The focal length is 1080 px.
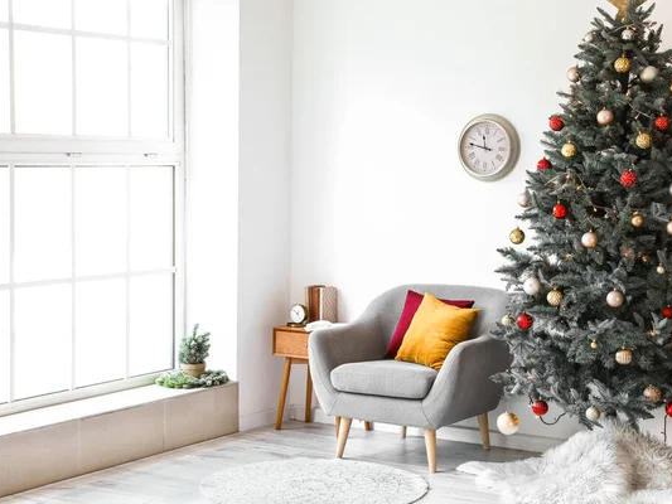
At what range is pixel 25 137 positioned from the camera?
507cm

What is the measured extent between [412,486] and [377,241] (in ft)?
5.44

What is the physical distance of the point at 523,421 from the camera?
5.55 meters

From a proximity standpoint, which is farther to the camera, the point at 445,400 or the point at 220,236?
the point at 220,236

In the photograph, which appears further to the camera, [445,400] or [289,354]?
[289,354]

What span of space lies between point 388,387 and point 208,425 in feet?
3.99

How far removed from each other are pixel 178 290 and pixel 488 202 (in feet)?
5.86

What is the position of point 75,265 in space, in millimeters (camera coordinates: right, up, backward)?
(-1299, -66, -5380)

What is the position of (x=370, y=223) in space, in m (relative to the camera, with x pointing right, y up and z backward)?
(0.19, 0.16, -6.03)

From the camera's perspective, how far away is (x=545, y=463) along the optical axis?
193 inches

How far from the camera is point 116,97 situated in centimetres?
561

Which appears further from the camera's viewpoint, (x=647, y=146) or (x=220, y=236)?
(x=220, y=236)

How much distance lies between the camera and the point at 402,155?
19.4 feet

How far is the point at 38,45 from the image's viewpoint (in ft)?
16.9

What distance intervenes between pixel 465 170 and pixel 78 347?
219 centimetres

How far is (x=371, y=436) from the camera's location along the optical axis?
5815 mm

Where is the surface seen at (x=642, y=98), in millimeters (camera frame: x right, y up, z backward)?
(1276, 638, -4473)

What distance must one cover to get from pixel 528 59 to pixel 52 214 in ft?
8.21

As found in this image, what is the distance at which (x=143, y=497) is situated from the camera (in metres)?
4.66

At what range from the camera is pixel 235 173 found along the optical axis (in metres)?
5.91

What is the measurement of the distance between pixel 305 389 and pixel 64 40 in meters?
2.37
